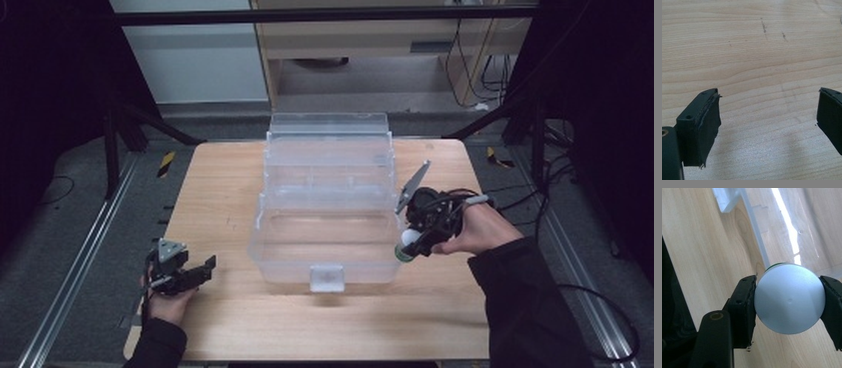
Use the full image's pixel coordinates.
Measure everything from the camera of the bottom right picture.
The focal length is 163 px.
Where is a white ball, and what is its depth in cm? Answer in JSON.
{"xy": [789, 298], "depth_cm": 8.9}
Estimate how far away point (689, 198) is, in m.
0.27
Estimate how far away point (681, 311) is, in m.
0.35
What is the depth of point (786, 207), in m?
0.27
